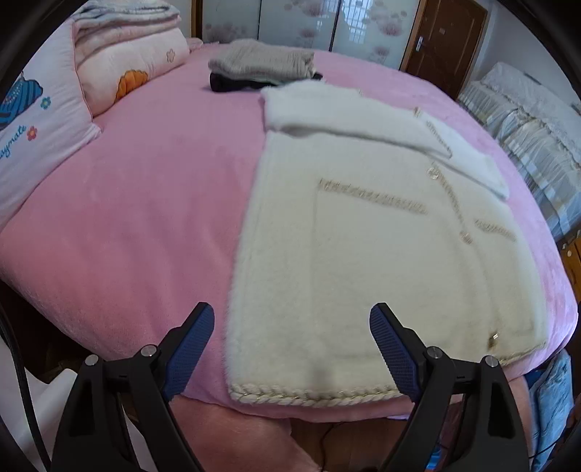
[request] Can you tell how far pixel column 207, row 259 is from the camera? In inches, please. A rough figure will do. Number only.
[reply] 7
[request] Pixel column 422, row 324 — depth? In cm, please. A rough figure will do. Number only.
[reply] 17
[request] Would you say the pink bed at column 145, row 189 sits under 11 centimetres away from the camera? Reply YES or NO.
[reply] NO
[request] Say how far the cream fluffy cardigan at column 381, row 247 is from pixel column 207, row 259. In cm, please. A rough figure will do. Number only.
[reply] 16
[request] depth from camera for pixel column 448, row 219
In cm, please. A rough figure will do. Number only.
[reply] 24
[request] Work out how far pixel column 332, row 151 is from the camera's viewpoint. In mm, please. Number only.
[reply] 283
